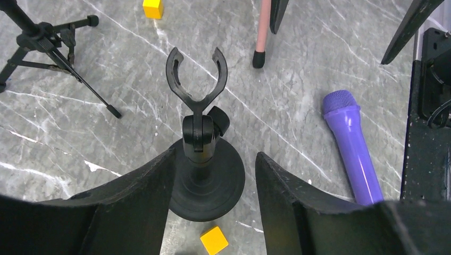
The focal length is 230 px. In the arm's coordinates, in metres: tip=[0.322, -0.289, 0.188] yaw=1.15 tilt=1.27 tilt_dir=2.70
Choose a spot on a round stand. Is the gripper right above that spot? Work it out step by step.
Round stand: pixel (207, 181)
Spot straight below the gripper: (211, 187)
Offset right in the picture: about -0.005 m
Offset up in the picture: about 0.008 m
Picture right, in the arm's axes = (cos(yaw), sin(yaw)) = (cos(1.15), sin(1.15)) = (0.408, 0.913)
Picture up, in the arm's axes = (-sin(yaw), cos(yaw)) = (-0.913, 0.408)
Move = offset right * picture right + offset up * picture up = -0.005 * (0.408, 0.913) + 0.008 * (-0.913, 0.408) = (-0.009, -0.001) m
New position = tip + move = (0.322, -0.289) + (-0.009, -0.001) = (0.313, -0.290) m
Length of the move = sqrt((-0.009)^2 + (-0.001)^2) = 0.009 m
Lined up (within 0.02 m)? 0.009 < 0.02, so yes
